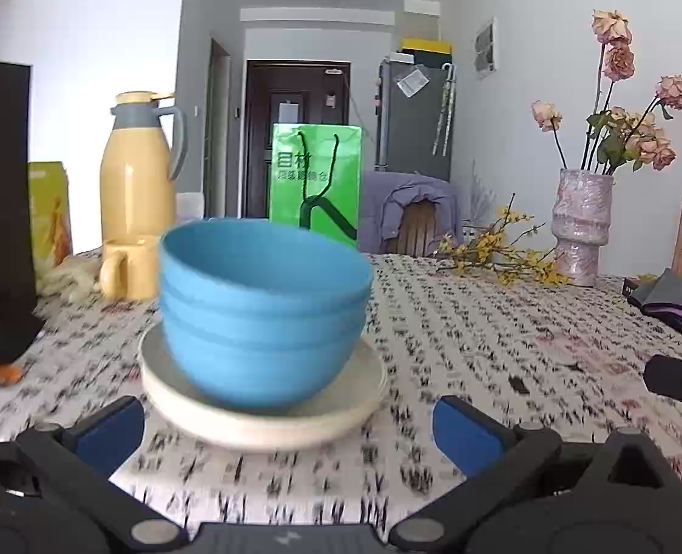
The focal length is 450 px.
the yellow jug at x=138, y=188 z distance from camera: 68.2 cm.
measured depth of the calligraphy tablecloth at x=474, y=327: 57.9 cm.
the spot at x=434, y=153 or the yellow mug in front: The yellow mug.
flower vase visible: Yep.
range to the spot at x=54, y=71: 264.0 cm.
